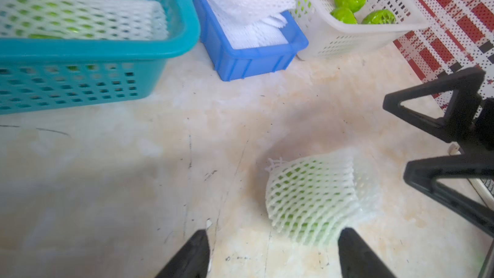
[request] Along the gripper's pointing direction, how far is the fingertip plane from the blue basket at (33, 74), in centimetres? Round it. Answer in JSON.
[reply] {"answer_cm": 7}
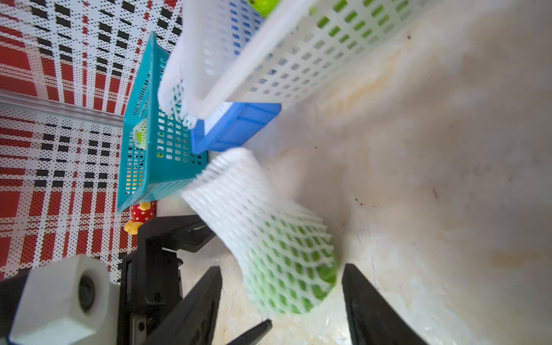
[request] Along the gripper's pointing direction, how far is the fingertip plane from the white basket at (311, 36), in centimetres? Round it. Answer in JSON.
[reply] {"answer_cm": 8}
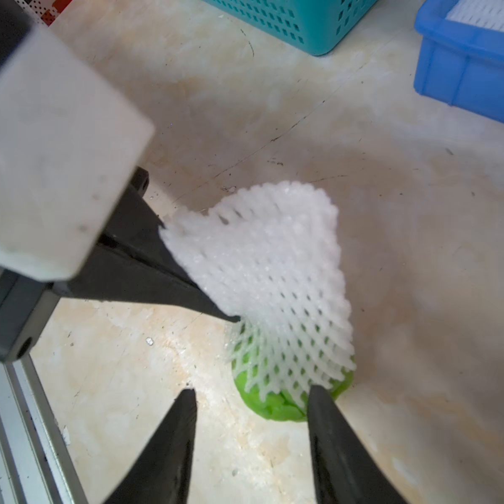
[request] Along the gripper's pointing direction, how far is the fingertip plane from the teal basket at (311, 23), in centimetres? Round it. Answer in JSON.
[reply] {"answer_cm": 22}
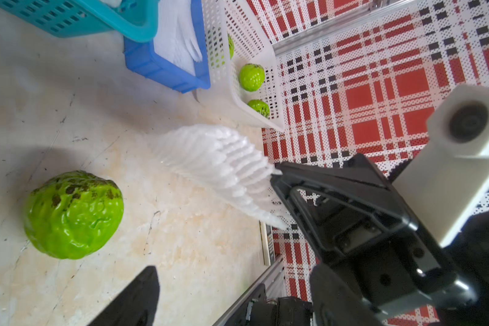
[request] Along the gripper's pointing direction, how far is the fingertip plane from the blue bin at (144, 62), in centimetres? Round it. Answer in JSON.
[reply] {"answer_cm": 24}
